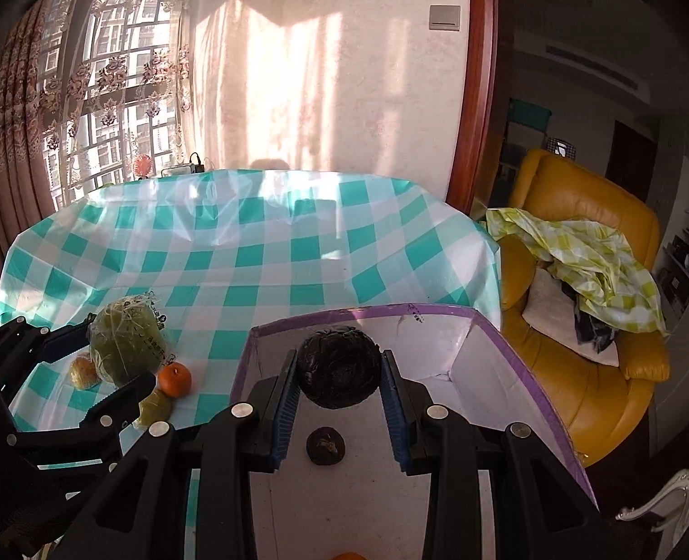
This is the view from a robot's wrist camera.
Prompt: What distance is the surface at column 567, row 324 from the camera at?
A) 31.9 cm
B) 69.0 cm
C) 149.3 cm
Response: B

Prompt: Need depth of the surface at column 481, row 339 from the camera.
A) 27.7 cm
B) 18.3 cm
Response: A

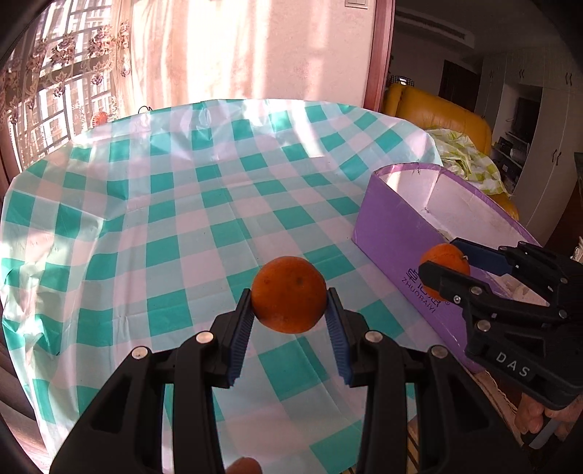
Prompt: What distance is the surface at column 166, row 115 from the camera at?
A) 43.3 cm
B) 22.4 cm
Response: A

Prompt: Need depth of the surface at column 421, row 108 from the camera.
A) 270.6 cm
B) 106.7 cm
C) 430.8 cm
D) 169.9 cm
Response: B

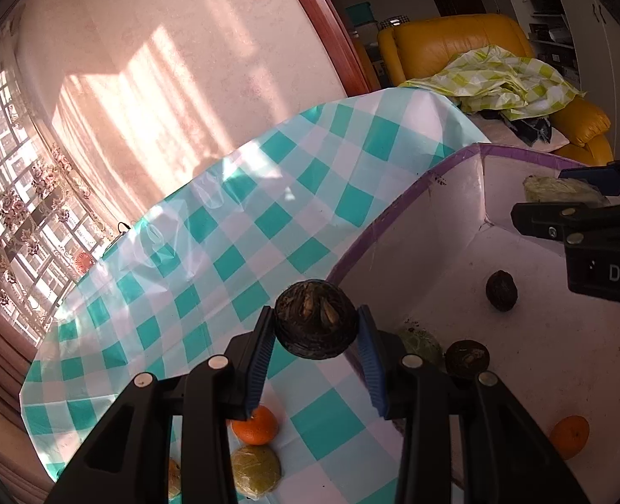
Prompt: What distance is the surface at column 129, row 391 from the camera at?
A) 10.1 cm
B) 5.7 cm
Response: B

Prompt: Need depth of the surface at column 473, row 93 from the camera.
A) 37.8 cm
B) 68.1 cm
Response: B

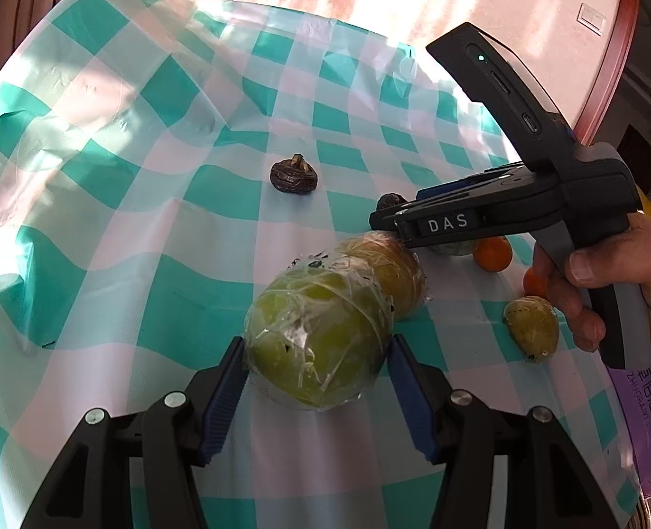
Prompt: What distance is the surface at column 320, row 171 from the camera at?
A) 18.6 cm
B) 27.9 cm
Response: B

Prompt: Need depth of the surface at column 233, row 32 from the camera.
A) 6.1 cm
B) 33.1 cm
C) 10.7 cm
D) 18.8 cm
Response: B

